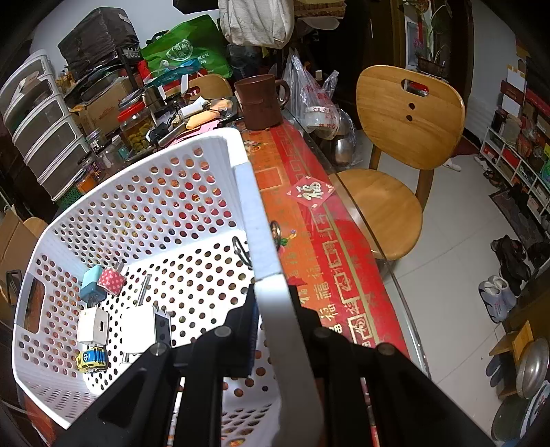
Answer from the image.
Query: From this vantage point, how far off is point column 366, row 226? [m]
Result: Estimated at 0.230 m.
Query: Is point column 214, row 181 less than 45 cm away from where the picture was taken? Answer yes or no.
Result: yes
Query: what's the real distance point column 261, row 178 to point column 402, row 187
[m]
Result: Close to 0.694 m.
